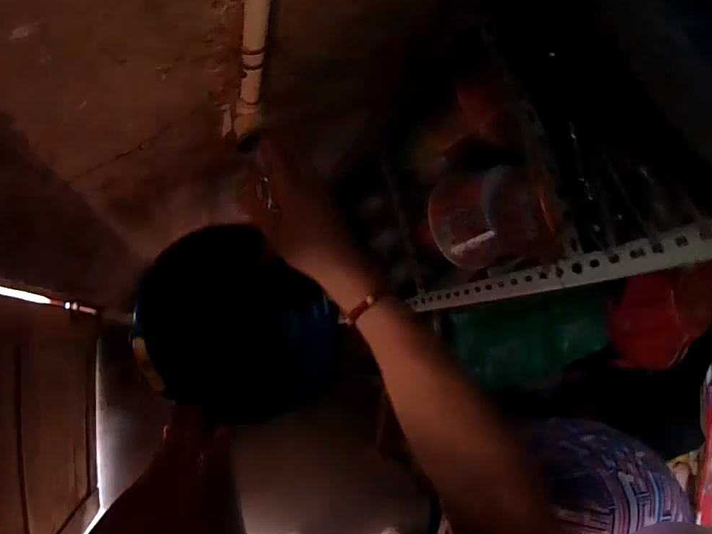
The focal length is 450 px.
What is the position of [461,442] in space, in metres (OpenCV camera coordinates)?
(0.082, 0.124, 0.301)

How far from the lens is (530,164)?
0.41 metres

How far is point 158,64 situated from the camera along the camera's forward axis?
12.85 inches

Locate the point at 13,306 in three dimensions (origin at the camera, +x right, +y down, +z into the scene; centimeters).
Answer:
(-55.9, 6.5, 57.7)

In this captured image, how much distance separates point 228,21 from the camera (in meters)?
0.31

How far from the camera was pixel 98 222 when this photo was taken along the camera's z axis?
611 mm

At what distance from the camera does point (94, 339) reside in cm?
110.5

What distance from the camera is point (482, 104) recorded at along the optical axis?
0.47 m

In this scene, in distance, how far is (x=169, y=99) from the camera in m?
0.39

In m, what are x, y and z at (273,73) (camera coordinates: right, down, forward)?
(-0.076, -0.198, 0.421)

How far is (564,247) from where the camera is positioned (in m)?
0.39

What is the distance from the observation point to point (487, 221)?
523 millimetres

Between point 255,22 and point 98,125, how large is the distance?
200 millimetres

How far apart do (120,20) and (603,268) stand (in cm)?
43.3
